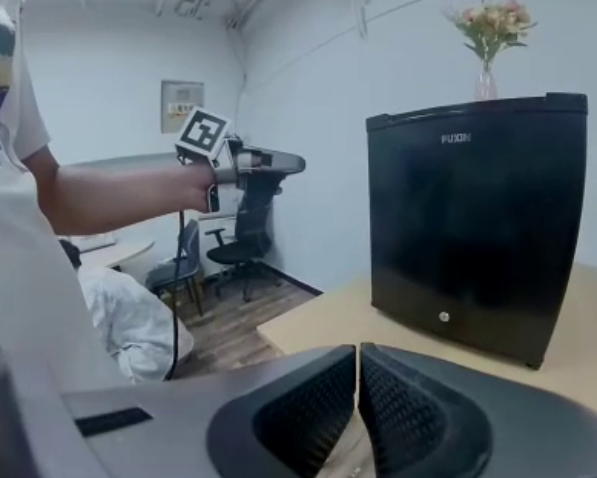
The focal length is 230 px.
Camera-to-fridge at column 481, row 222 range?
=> 30 cm
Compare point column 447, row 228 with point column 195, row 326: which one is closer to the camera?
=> Point column 447, row 228
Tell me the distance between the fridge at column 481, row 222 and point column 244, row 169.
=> 39 cm
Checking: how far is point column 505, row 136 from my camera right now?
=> 24 cm
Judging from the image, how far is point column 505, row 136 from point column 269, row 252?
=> 263 cm
